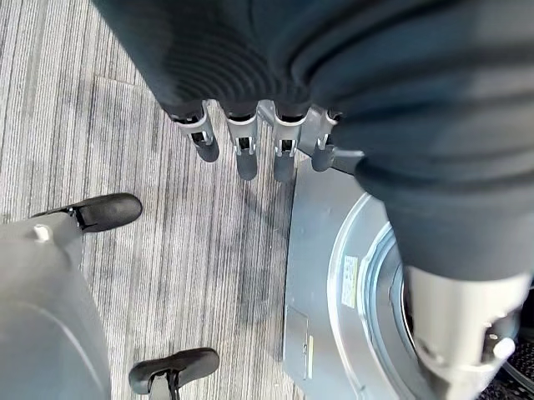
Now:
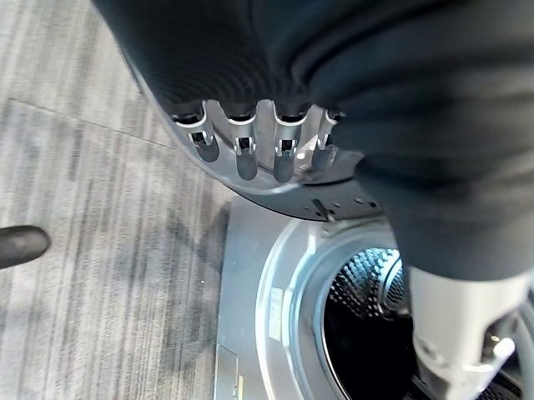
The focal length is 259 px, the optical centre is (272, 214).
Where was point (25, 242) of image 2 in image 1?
[123, 208]
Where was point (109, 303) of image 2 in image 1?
[193, 262]
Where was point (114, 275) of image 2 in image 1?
[195, 237]
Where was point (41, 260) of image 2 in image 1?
[136, 223]
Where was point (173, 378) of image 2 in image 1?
[247, 331]
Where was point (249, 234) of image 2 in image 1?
[319, 201]
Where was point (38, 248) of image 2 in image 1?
[134, 213]
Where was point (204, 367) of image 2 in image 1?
[274, 324]
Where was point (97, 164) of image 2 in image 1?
[174, 134]
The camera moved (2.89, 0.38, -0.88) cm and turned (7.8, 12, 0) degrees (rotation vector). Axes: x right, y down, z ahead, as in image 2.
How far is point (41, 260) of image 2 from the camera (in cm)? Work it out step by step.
In image 1: (136, 223)
Lens distortion: small
Without the rotation = (136, 223) rotated by (-7.8, -12, 0) degrees = (54, 263)
Parallax in x = 54 - 41 = 13 px
Pixels from centre = 54 - 272 = -218 px
Depth = (focal length × move right - pixels from centre × move ahead) / parallax = (259 × 2.89 - (-218) × (-0.88)) / 13 = (748.51 - 191.84) / 13 = 556.67 / 13 = 42.8 cm
